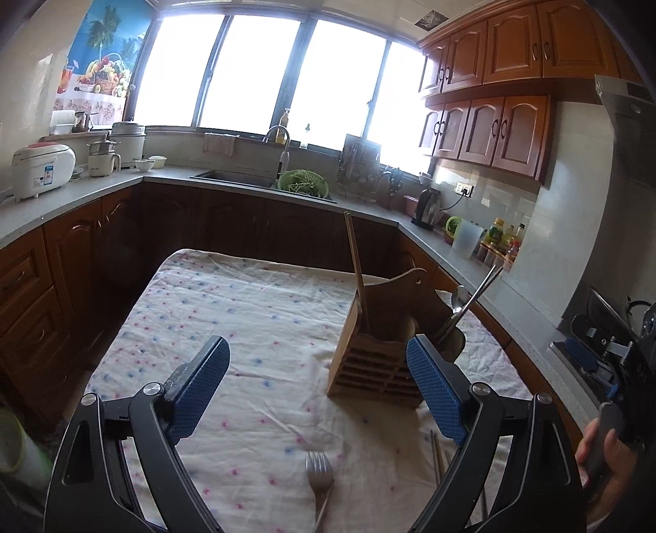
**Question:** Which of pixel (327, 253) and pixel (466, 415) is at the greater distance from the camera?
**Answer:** pixel (327, 253)

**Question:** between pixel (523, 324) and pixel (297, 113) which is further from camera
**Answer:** pixel (297, 113)

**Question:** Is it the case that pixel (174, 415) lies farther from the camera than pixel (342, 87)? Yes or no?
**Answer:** no

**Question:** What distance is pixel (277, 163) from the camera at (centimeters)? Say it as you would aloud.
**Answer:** one hundred sixty-two centimetres

